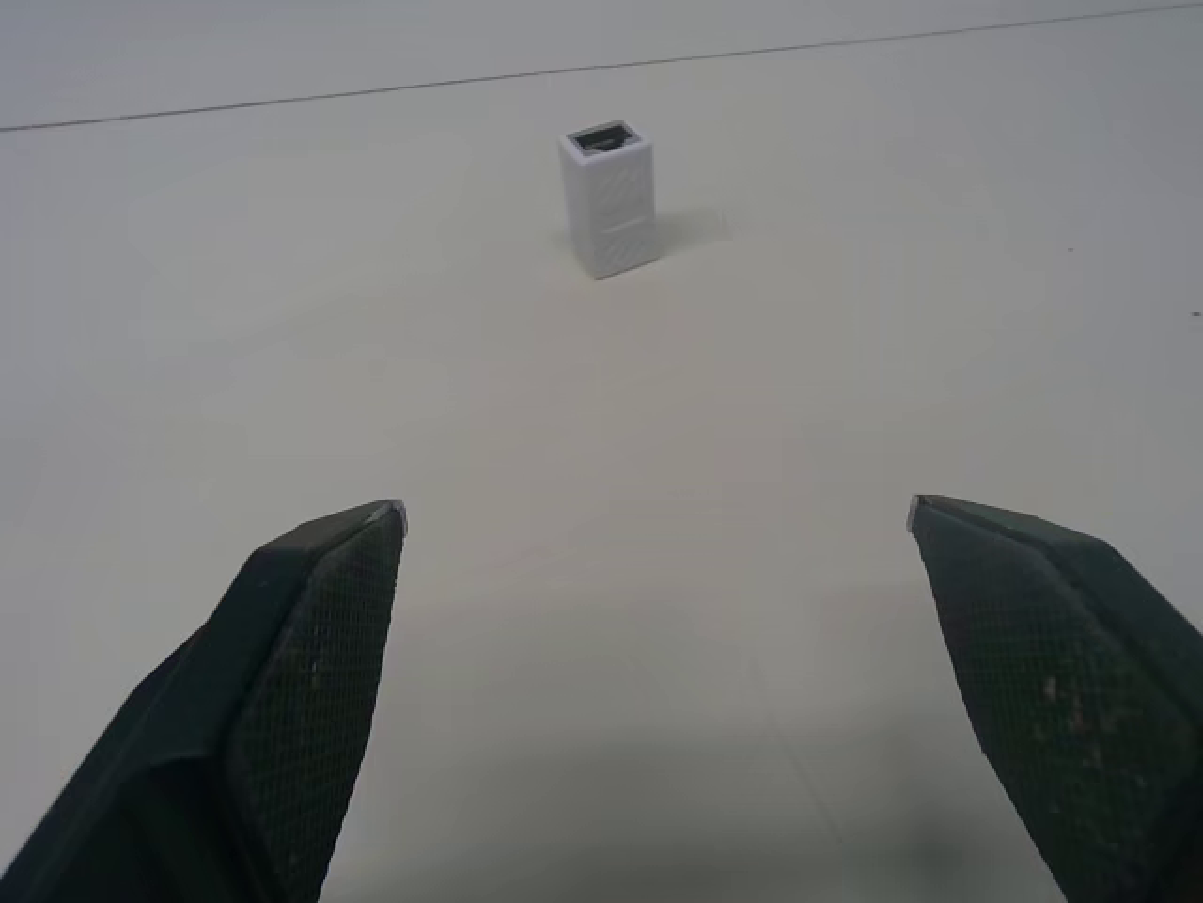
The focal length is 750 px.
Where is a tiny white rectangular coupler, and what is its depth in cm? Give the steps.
Location: (608, 196)
Opposite edges: (602, 124), (621, 273)
Apparent size = √((621 − 602)² + (273 − 124)²) = 150 px
Actual size ≈ 3.9 cm
Distance = focal length × actual size / apparent size = 750 × 3.9 / 150 = 19.5 cm
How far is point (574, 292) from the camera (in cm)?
20.4
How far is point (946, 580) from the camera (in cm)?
9.3
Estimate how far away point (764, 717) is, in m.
0.117
